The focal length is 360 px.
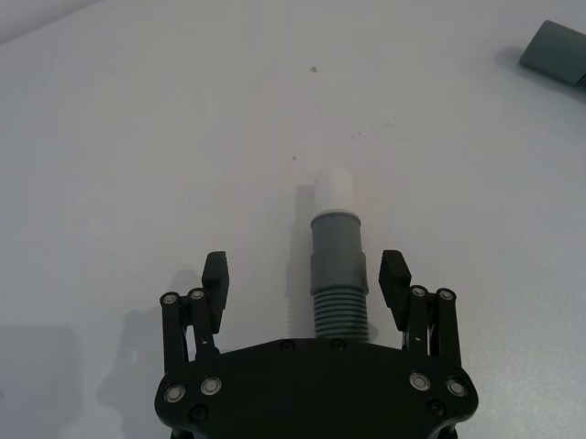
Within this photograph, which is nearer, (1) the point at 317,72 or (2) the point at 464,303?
(2) the point at 464,303

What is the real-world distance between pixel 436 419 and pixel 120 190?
19.8 centimetres

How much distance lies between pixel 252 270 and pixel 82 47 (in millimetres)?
228

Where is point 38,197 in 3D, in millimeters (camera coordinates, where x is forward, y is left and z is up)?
(209, 150, 13)

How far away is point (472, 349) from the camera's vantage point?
17.9 cm

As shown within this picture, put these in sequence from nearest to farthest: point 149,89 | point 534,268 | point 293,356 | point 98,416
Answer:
point 293,356 < point 98,416 < point 534,268 < point 149,89

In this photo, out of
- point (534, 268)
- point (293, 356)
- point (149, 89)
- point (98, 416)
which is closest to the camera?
point (293, 356)

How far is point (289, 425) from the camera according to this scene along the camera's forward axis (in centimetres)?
9.7

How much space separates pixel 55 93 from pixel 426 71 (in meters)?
0.27

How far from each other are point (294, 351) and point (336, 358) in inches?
0.54

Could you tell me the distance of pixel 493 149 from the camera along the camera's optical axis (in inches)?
9.26

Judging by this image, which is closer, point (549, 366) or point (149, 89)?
point (549, 366)

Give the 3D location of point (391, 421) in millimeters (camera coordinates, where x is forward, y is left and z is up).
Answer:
(98, -27, -55)

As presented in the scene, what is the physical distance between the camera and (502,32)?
0.29 meters

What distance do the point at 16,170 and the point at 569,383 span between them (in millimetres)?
325

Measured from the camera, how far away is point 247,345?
0.18 meters

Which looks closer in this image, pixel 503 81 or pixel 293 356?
pixel 293 356

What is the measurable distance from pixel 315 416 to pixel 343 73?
0.23 meters

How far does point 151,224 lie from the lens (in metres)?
0.21

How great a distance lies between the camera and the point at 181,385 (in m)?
0.11

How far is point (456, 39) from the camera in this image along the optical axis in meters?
0.28

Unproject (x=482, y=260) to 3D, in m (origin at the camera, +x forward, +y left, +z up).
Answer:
(0.200, -0.106, -0.023)

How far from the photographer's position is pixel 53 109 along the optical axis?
24.3 centimetres
